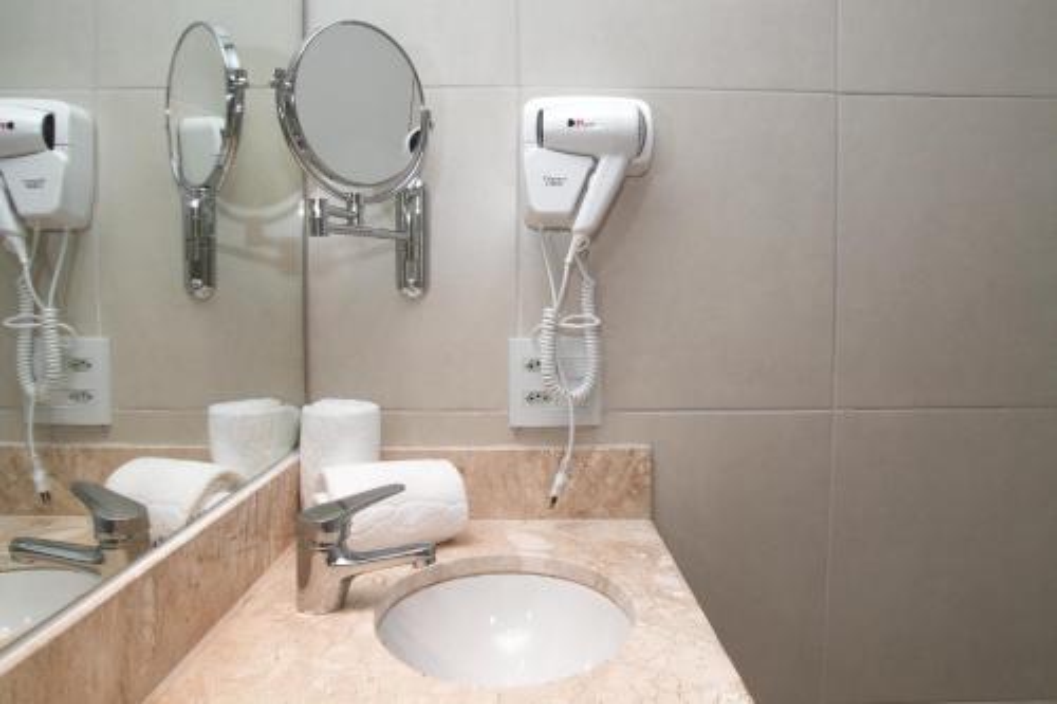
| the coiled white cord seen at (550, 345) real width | 82 mm |
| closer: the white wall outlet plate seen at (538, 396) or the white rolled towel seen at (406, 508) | the white rolled towel |
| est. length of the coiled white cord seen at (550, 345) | 362 mm |
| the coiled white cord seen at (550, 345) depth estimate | 992 mm |
